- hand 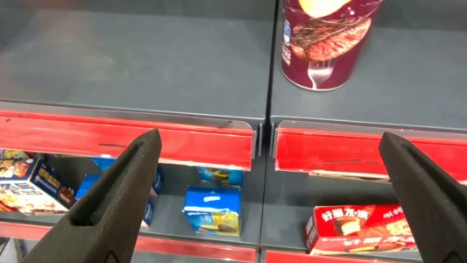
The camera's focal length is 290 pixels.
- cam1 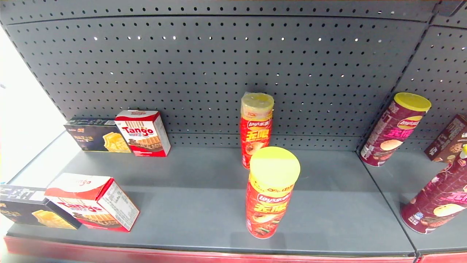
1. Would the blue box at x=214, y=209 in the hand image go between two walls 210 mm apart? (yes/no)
yes
